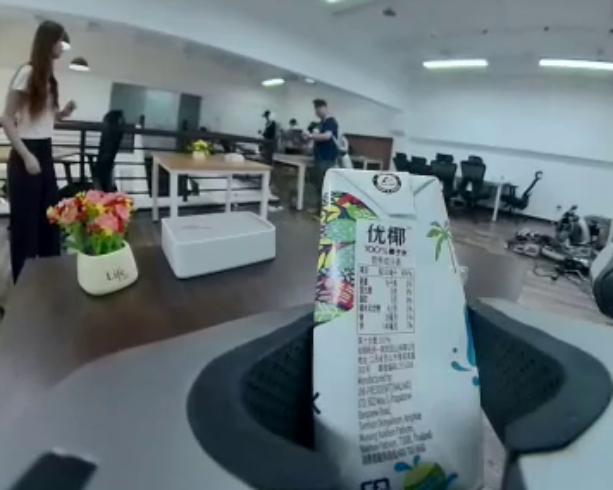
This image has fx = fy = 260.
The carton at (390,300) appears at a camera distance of 4.0 in.
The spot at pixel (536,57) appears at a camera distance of 103.8 in.
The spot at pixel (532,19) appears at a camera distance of 71.5 in.
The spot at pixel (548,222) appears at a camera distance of 145.7 in.
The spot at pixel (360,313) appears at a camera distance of 4.0 in.
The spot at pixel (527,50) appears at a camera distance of 101.2 in.
